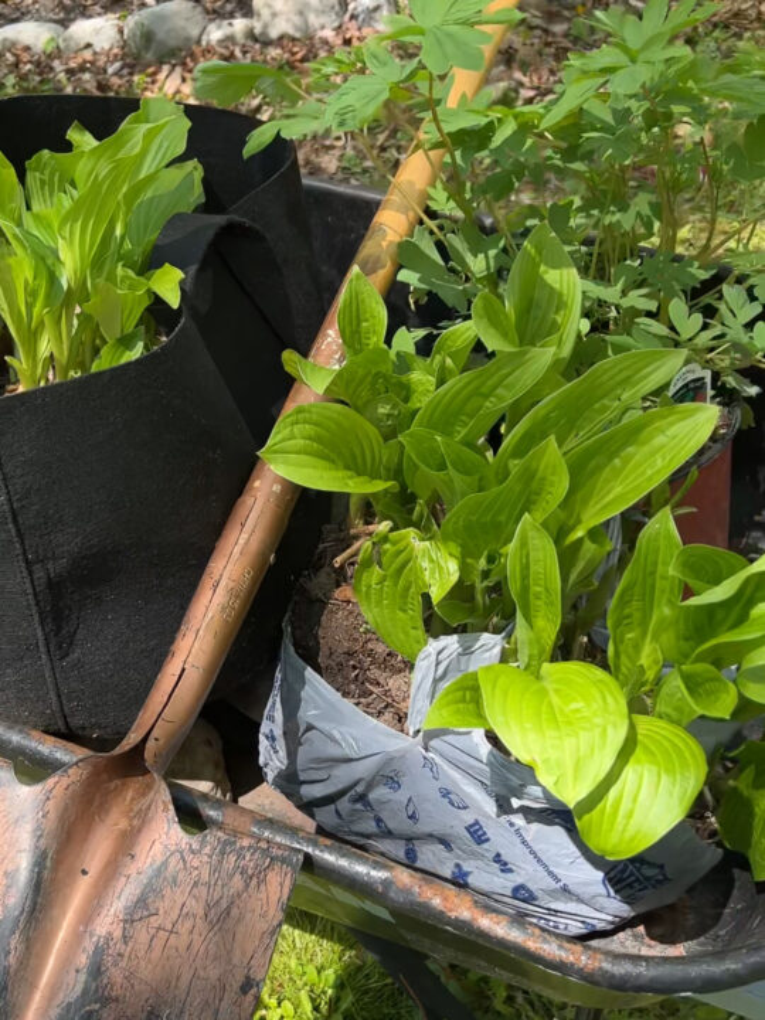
the light green leaf at pixel [590, 403] depth from viewpoint (m): 1.10
the rock at pixel [92, 34] depth (m): 3.20
lens-to-green hosta leaf at pixel [643, 607] distance (m): 1.07
measured distance the green hosta leaf at pixel [643, 607] to the light green leaf at pixel [590, 403] (m): 0.15
the blue printed plastic bag at pixel [456, 799] camera depth (m): 1.10
